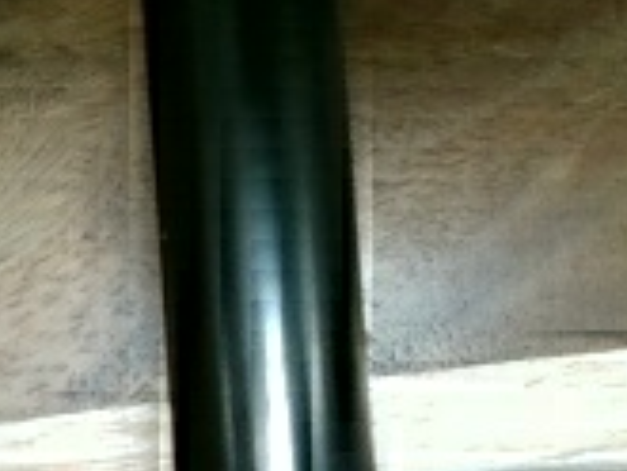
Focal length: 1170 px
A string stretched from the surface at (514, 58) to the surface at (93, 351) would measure 8.2 cm.
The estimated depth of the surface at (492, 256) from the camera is 19.0 cm.
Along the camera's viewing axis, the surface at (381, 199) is 18.9 cm out.
